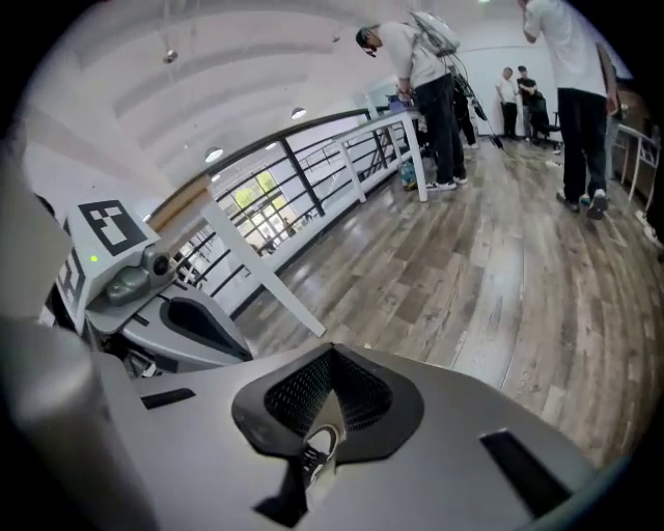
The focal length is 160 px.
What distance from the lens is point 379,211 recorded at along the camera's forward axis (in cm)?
137.6

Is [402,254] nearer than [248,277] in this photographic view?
Yes

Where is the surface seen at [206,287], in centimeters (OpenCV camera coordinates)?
(-104.5, 17.0, 108.0)

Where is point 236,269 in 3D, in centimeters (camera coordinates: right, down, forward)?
(-81.8, 1.6, 118.9)

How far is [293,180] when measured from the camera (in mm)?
1296

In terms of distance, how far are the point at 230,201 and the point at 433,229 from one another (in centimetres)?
149.7

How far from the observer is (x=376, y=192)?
173.8 cm

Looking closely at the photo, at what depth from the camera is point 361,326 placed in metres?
0.685

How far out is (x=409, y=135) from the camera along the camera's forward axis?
855mm

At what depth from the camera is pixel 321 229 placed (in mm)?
1458

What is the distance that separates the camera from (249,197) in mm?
1138

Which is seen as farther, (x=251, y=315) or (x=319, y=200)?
(x=319, y=200)

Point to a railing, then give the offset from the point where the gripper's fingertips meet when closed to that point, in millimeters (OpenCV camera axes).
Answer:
(292, 161), offset (-357, -988, 1092)

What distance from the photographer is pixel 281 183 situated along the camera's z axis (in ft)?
3.970

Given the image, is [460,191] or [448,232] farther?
[460,191]

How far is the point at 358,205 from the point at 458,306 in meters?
1.415

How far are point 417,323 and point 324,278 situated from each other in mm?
628

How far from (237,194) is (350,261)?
40.84 inches
